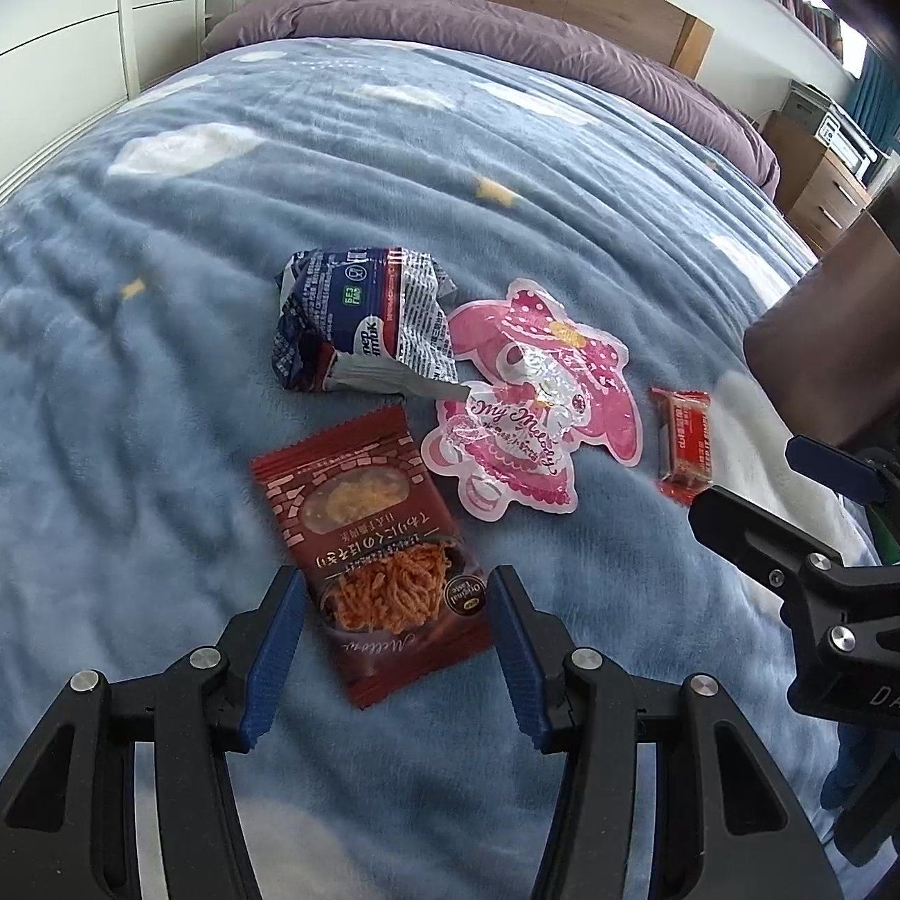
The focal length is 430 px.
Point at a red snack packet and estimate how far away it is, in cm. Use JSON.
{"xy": [396, 582], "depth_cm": 12.7}
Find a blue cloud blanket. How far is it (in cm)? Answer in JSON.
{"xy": [50, 504], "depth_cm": 12.6}
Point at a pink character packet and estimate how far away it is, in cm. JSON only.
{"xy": [557, 392], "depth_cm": 15.7}
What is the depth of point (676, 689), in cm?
6.6
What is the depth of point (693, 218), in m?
0.294
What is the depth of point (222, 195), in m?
0.202
